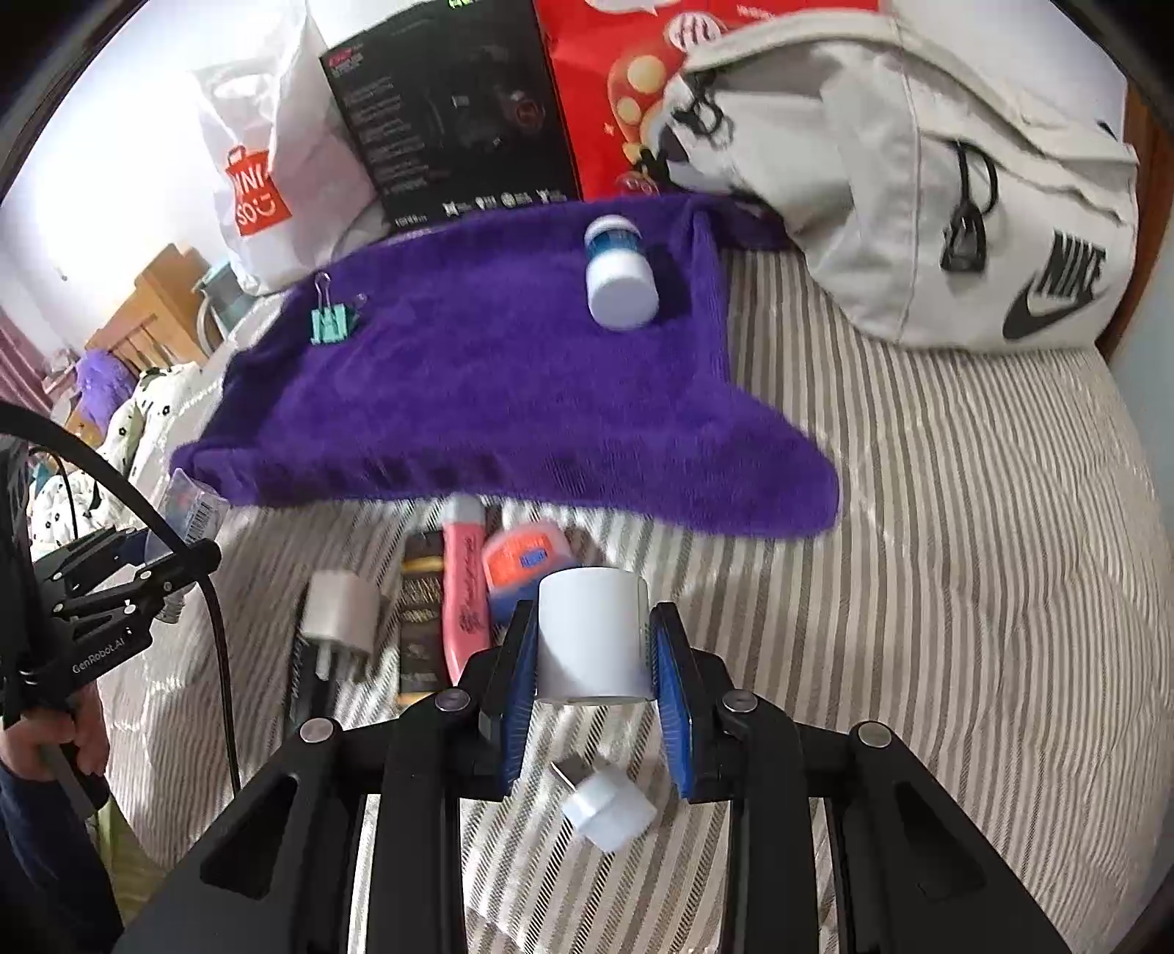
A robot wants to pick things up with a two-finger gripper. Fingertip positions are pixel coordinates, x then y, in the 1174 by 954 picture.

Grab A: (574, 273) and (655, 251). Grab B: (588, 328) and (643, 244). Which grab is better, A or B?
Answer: A

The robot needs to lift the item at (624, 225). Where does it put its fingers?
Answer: [[572, 289], [666, 273]]

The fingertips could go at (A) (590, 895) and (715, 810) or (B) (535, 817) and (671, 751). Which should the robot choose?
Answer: B

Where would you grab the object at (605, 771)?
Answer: [[561, 842], [668, 767]]

